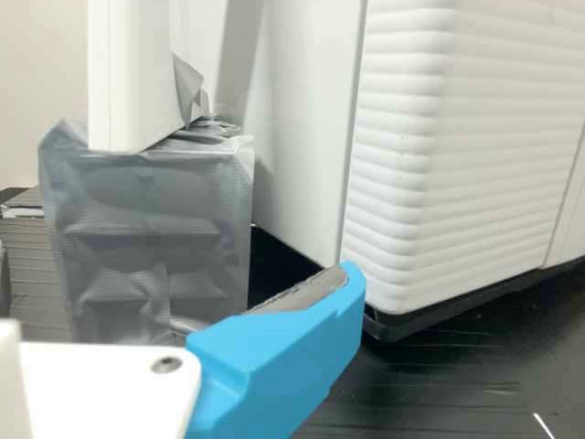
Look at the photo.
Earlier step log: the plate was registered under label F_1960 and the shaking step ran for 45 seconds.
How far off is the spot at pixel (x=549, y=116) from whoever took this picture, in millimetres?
192
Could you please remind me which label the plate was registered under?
The plate was registered under label F_1960.
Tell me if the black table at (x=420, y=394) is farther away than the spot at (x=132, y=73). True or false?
True
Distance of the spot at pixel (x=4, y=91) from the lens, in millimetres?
572
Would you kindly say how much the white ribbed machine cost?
I'm sorry, but I can't tell its price from the photo.
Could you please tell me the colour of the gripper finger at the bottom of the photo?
The gripper finger is bright blue.
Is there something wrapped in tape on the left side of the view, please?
Yes, there is a block-like object wrapped in tape on the left.
